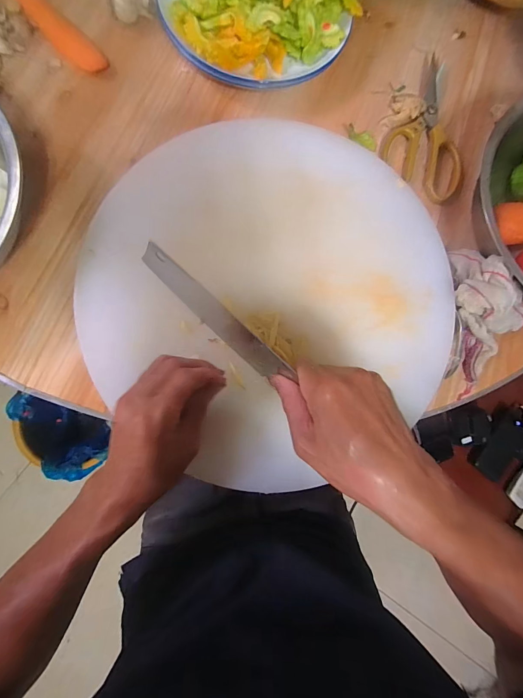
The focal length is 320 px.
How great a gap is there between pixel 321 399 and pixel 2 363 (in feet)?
1.12

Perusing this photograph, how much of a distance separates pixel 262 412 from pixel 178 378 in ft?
0.37

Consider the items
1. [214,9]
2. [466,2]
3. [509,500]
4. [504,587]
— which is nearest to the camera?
[504,587]

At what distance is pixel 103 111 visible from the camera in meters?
0.38

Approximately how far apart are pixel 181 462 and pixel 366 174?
36.8 centimetres

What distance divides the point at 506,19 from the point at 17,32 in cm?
68.4

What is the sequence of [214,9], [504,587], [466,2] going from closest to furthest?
[504,587] < [214,9] < [466,2]

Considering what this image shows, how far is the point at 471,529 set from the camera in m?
0.23

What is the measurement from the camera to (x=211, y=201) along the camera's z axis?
348 mm

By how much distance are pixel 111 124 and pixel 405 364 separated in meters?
0.46

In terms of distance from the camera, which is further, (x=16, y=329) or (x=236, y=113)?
(x=236, y=113)

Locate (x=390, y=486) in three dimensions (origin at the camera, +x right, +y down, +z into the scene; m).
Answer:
(0.089, 0.092, 0.222)

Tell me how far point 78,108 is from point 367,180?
372mm

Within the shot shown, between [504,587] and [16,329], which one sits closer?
[504,587]

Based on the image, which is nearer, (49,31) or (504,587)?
(504,587)

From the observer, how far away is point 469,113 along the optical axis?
434 millimetres

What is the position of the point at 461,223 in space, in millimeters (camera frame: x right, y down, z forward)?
(266, -167, 404)

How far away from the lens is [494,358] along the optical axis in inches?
15.78

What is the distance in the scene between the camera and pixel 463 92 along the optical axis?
43.5 cm

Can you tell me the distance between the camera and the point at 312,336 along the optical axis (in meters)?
0.35

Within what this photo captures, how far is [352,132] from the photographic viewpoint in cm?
41.7

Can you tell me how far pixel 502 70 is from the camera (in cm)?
44.4

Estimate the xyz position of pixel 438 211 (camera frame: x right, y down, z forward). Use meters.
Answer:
(0.240, -0.187, 0.412)
